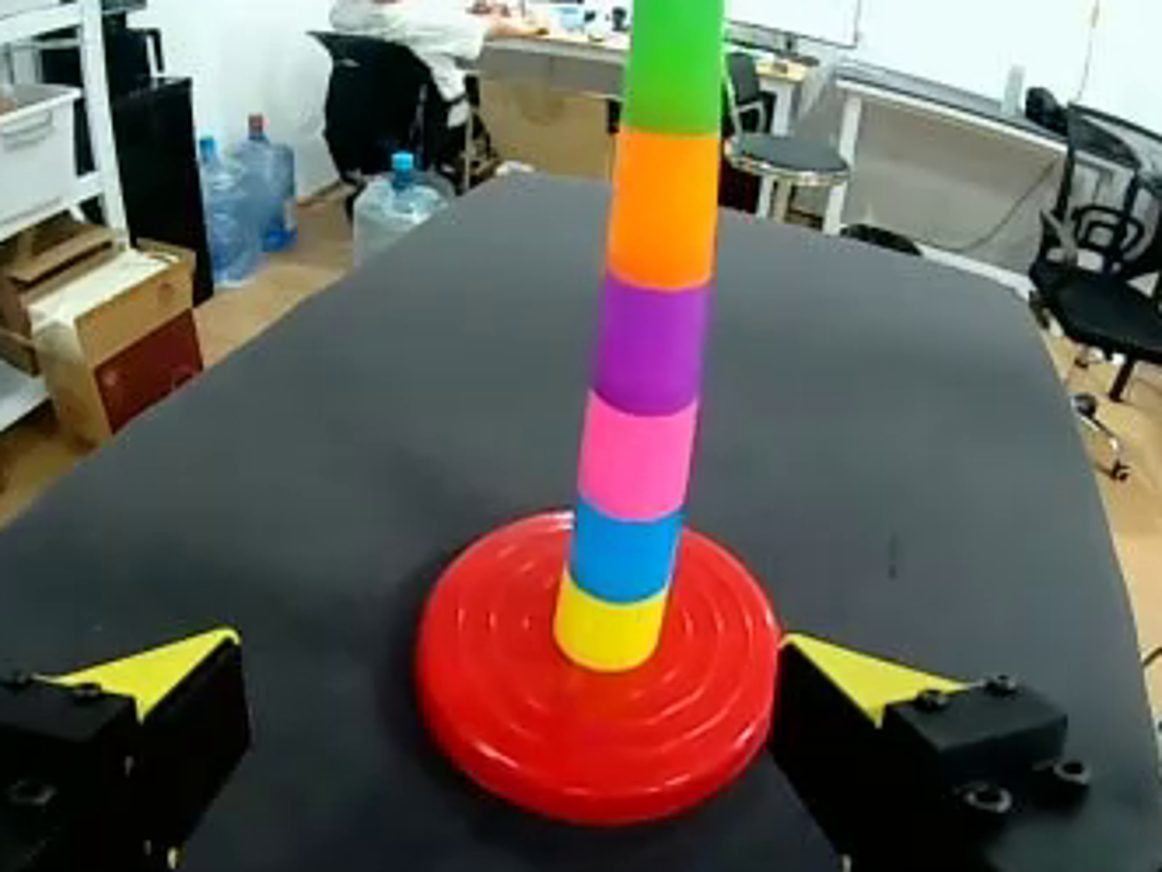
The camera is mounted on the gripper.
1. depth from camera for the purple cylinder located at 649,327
I'd say 0.231 meters.
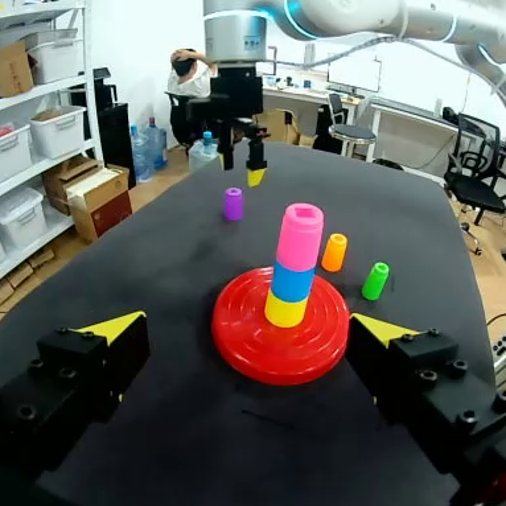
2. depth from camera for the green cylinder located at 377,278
I'd say 0.351 meters.
